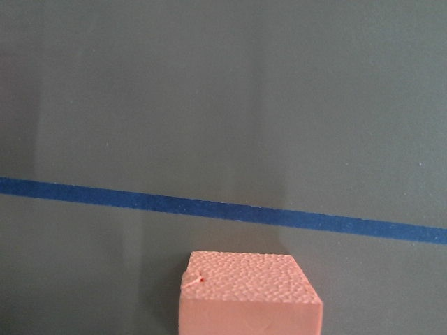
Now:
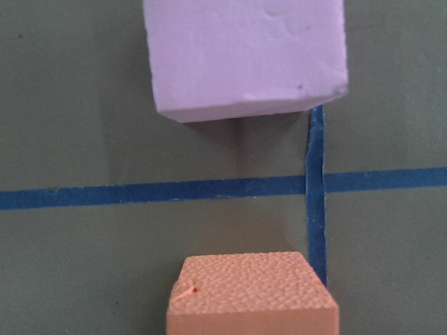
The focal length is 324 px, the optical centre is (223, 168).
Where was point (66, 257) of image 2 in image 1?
out of view
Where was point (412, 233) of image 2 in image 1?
[35, 238]
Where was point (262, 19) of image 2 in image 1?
out of view
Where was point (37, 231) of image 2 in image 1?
out of view
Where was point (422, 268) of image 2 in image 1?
[41, 270]
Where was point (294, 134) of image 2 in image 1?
out of view
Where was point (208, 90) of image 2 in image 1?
out of view
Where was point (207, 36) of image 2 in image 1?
out of view
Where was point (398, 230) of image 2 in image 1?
[23, 233]
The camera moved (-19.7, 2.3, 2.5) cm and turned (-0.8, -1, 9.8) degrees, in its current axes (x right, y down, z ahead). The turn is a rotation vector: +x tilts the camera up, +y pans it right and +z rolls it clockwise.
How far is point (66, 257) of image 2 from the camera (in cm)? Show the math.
In image 1: out of view, so can't triangulate
Depth by eye ~ 16.9 cm
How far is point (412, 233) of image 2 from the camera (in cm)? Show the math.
In image 1: (35, 238)
Lens distortion: small
Without the rotation = (35, 238) rotated by (0.8, 1, -9.8) degrees = (57, 263)
Parallax in x = 57 - 412 = -355 px
Pixels from centre = 57 - 223 = -166 px
Depth = (focal length * move right - pixels from centre * move ahead) / parallax = (324 * (-19.7) - (-166) * 2.5) / (-355) = (-6382.8 - (-415)) / (-355) = -5967.8 / (-355) = 16.8 cm
